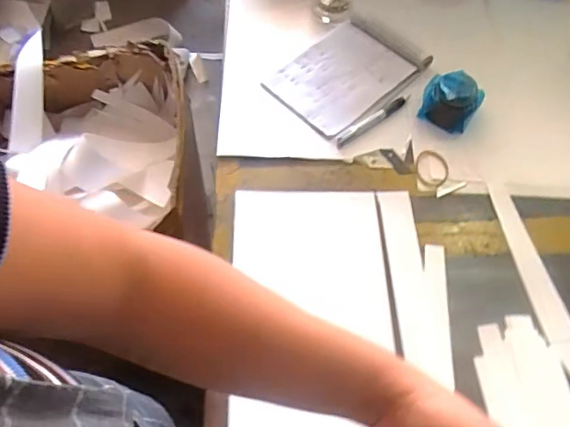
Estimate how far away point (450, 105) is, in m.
0.68
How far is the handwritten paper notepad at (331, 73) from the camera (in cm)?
76.3
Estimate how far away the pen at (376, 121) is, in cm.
71.7
